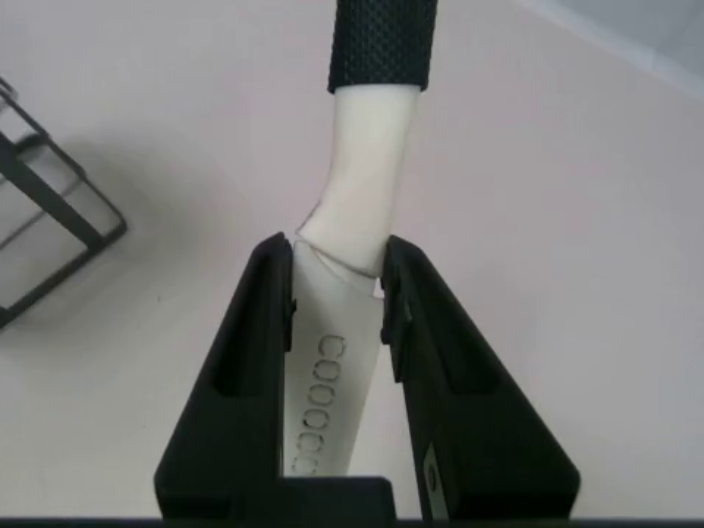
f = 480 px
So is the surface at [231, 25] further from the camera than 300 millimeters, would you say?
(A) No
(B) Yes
(B)
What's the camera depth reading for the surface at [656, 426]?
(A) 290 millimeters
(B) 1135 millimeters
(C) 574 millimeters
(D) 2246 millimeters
(A)
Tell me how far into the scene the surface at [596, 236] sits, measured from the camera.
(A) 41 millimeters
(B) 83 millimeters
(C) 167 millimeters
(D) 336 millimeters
(D)
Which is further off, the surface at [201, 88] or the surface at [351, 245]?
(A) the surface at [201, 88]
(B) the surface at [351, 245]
(A)
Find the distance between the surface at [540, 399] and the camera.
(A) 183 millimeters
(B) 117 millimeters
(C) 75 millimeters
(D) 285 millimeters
(D)
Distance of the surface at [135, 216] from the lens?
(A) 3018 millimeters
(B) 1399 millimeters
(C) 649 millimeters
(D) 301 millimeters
(D)
